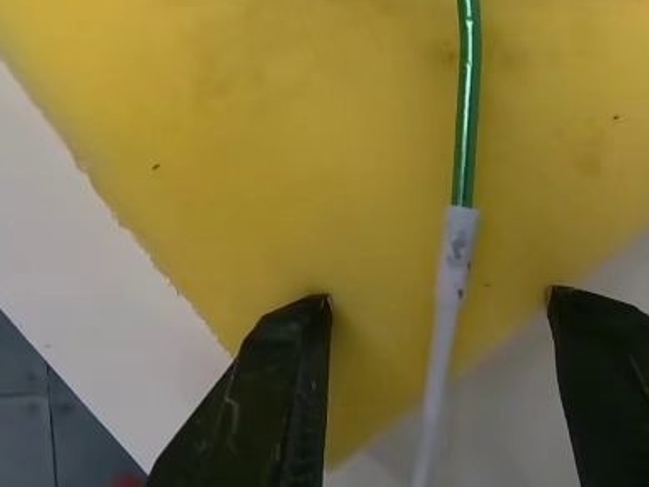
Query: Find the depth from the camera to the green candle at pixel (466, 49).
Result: The green candle at pixel (466, 49) sits about 91 millimeters away.
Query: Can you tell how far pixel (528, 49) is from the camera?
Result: Maybe 94 millimeters.
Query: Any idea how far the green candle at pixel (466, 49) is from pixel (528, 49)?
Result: Just about 10 millimeters.
